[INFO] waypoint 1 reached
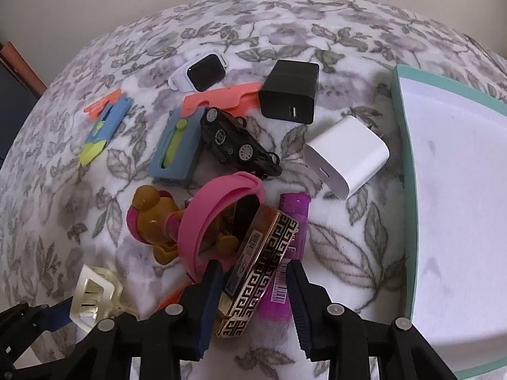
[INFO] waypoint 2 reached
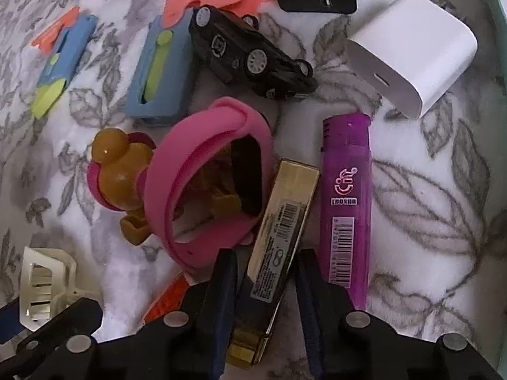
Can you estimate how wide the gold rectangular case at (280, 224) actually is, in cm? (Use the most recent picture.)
1.4cm.

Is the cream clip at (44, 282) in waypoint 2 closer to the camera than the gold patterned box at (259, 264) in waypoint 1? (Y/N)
N.

